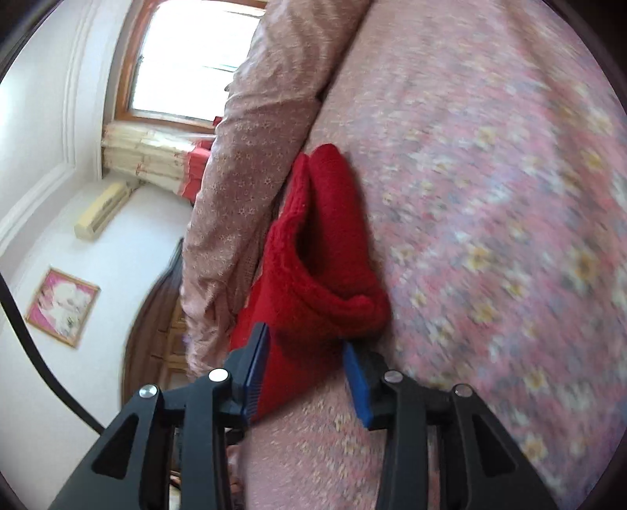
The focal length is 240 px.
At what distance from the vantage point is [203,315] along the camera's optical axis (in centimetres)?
59.1

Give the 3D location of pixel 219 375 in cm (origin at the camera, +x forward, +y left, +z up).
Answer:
(7.5, 2.9, -3.8)

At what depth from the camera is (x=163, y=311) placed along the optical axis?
5.240 ft

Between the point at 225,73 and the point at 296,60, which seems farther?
the point at 225,73

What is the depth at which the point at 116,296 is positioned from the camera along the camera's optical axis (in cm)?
148.4

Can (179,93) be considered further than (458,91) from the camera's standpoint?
Yes

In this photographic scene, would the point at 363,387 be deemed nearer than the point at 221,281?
Yes

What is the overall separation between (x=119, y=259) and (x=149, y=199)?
972mm

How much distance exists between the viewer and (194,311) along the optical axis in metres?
0.615

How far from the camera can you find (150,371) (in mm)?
1248

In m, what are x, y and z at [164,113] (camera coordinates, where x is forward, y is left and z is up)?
(2.002, 1.596, 1.755)

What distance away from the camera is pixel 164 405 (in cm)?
6.2

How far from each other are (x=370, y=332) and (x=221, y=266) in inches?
17.33

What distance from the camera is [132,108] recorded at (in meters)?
1.839

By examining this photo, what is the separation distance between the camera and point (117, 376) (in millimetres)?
1130

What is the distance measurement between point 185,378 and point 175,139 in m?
2.288

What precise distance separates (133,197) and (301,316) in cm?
302.3
